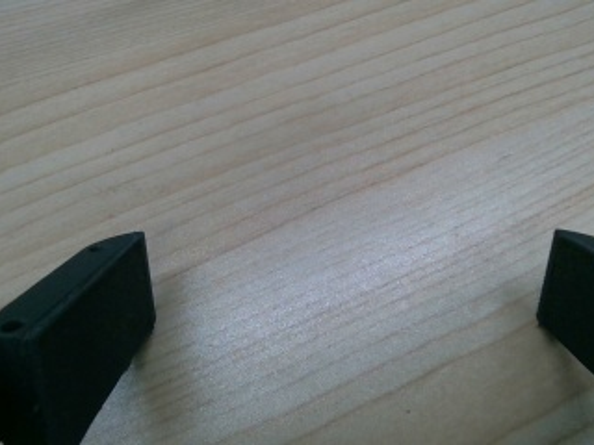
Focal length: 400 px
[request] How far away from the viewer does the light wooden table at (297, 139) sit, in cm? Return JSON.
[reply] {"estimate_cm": 15.7}
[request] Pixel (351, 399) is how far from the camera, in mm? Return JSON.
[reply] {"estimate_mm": 116}
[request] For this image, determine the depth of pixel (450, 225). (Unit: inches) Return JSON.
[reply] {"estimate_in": 5.5}
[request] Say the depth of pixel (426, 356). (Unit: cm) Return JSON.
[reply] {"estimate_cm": 12.0}
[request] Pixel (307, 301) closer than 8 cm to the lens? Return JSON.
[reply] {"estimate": false}
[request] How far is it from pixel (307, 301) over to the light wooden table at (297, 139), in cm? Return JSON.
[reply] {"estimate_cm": 6.4}
